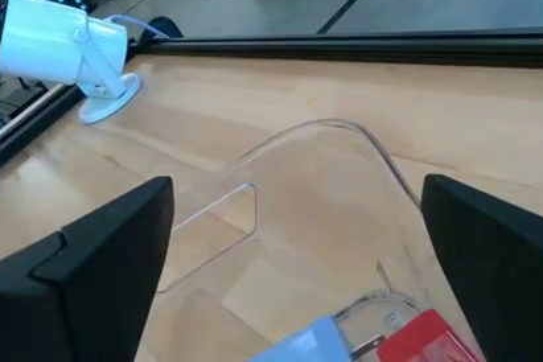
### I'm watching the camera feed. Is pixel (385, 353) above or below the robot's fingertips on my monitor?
Pixel (385, 353) appears below the robot's fingertips in the picture.

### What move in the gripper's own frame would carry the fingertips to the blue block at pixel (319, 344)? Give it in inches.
Relative to the gripper's fingertips, the blue block at pixel (319, 344) is positioned 0.7 inches to the right, 4.7 inches down and 2.4 inches forward.

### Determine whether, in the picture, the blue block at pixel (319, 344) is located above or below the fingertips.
The blue block at pixel (319, 344) appears below the fingertips in the picture.

